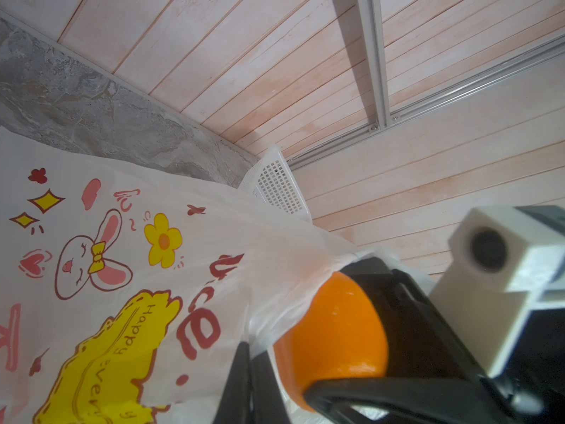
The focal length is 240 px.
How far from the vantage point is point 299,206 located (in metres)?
0.716

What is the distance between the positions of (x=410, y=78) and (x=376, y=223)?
1.257 feet

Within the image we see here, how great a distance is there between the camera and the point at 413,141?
77.2 cm

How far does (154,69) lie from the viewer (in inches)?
15.76

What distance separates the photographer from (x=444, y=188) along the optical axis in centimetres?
73.6

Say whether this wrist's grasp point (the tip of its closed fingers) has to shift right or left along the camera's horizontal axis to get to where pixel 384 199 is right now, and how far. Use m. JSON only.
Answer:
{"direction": "right", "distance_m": 0.326}

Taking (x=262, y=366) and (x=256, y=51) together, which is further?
(x=256, y=51)

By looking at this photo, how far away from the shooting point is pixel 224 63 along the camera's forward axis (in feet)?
1.444

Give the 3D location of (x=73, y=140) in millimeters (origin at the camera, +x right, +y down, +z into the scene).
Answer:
(-267, -86, 275)

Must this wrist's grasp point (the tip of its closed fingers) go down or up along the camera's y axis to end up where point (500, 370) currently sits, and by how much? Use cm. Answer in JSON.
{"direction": "down", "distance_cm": 1.8}

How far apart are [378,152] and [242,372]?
827 millimetres

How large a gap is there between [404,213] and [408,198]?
46 millimetres

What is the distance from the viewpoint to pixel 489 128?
2.322ft

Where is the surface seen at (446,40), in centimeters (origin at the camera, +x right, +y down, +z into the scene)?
(35.0, -34.9, 57.2)

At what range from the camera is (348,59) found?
0.536 metres

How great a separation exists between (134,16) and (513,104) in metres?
0.880

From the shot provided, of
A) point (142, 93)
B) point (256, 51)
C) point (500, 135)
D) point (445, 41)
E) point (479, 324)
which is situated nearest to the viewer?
point (479, 324)

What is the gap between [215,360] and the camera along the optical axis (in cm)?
10.6

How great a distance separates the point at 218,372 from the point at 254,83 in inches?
20.56

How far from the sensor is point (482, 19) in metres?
0.545

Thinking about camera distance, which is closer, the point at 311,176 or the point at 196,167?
the point at 196,167

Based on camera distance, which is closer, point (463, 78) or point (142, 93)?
point (142, 93)

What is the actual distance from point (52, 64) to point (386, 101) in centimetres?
67.1

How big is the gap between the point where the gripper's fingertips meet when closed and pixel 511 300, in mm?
121

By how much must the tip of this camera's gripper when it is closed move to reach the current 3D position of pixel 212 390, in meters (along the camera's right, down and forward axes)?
(-0.020, 0.021, 0.007)

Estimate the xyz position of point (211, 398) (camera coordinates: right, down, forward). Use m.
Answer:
(-0.031, 0.077, 0.099)

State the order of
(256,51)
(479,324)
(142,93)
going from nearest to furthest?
(479,324) → (142,93) → (256,51)
